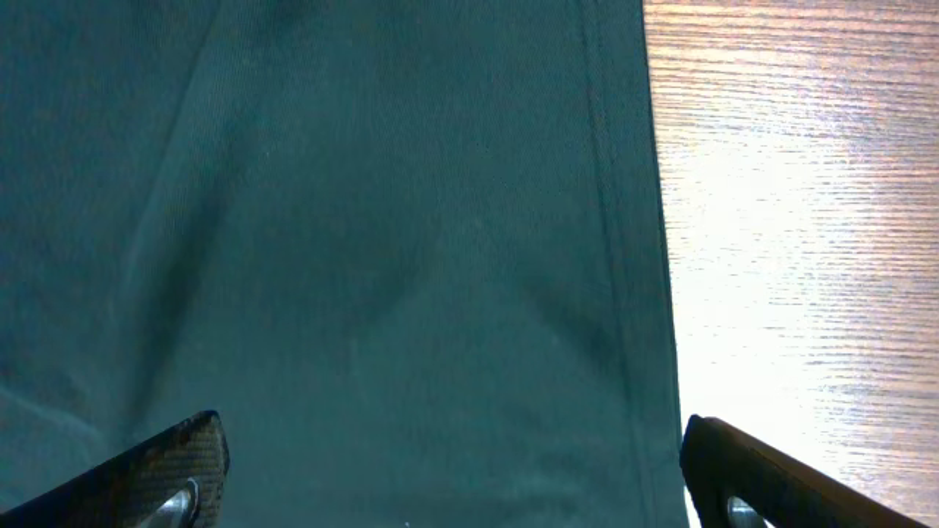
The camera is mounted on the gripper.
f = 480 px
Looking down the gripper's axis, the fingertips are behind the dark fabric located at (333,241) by 104mm.
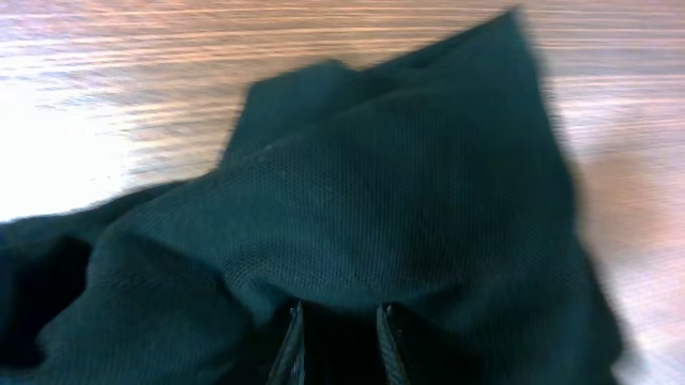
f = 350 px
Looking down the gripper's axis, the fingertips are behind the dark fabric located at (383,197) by 24mm.
